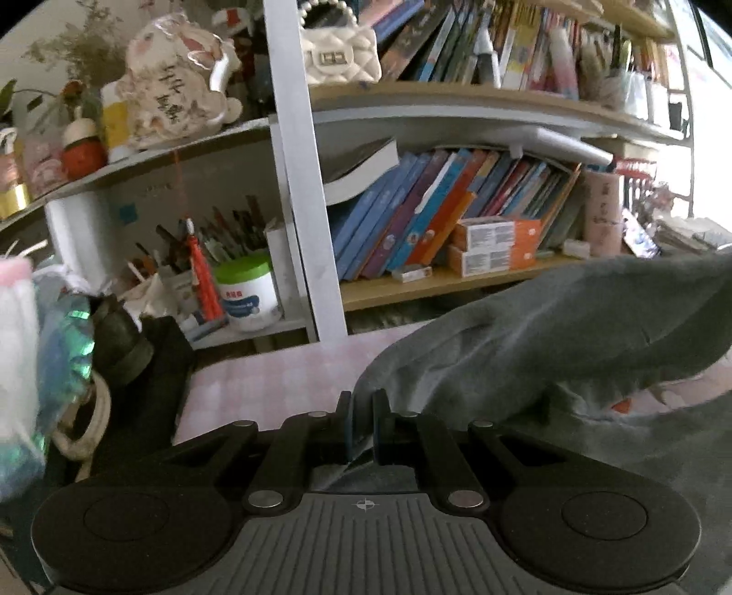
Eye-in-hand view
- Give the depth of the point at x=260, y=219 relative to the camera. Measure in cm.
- 58.0 centimeters
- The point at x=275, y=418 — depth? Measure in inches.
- 12.9 inches
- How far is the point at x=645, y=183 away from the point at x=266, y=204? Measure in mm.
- 853 millimeters
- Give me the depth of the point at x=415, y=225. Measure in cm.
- 50.9 centimeters
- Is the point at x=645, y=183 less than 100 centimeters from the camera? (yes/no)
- Yes
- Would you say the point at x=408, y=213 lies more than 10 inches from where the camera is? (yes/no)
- Yes
